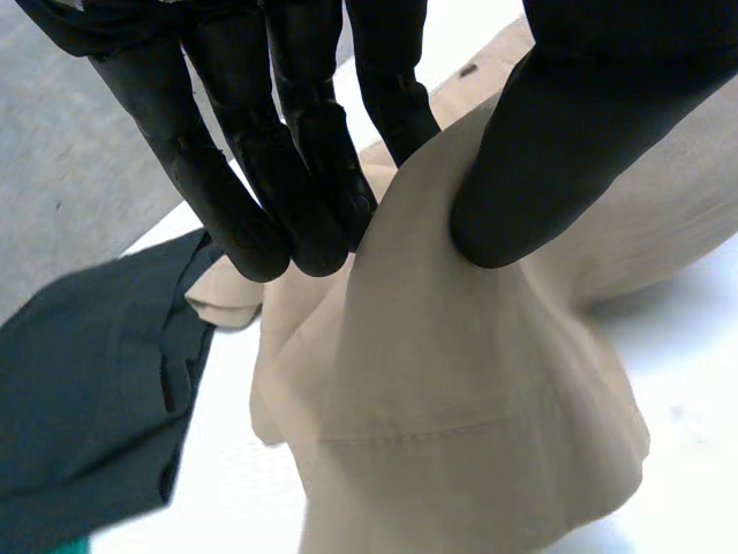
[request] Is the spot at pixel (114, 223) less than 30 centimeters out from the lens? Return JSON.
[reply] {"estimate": false}
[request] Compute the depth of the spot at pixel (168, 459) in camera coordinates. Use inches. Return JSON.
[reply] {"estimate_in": 12.0}
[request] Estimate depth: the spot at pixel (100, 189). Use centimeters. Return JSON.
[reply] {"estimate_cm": 61.9}
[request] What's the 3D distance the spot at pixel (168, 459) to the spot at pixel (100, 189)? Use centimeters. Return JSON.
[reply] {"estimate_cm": 46.3}
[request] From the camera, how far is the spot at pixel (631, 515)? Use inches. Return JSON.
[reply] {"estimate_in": 7.6}
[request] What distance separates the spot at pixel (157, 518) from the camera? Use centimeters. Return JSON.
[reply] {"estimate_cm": 28.2}
